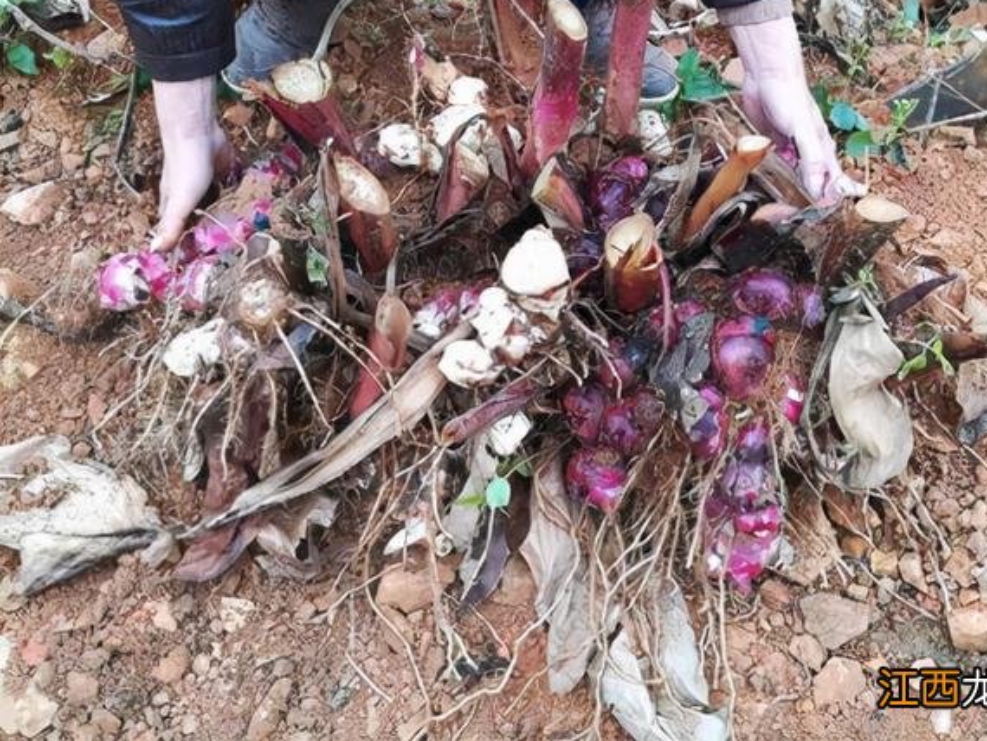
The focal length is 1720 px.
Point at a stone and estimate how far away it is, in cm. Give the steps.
Location: (411, 587)
Endpoints: (378, 594), (452, 577)
Size in the image = √((452 − 378)² + (594 − 577)²) = 76 px
Physical size ≈ 6.8 cm
Distance = focal length × physical size ÷ size in the image = 1720 × 6.8 ÷ 76 = 153.9 cm
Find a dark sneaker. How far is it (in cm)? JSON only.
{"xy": [319, 2], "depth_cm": 185.1}
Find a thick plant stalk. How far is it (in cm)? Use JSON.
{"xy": [629, 40], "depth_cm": 155.7}
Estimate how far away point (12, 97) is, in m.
1.922
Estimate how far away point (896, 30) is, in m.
2.011
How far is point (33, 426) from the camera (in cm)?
163.8
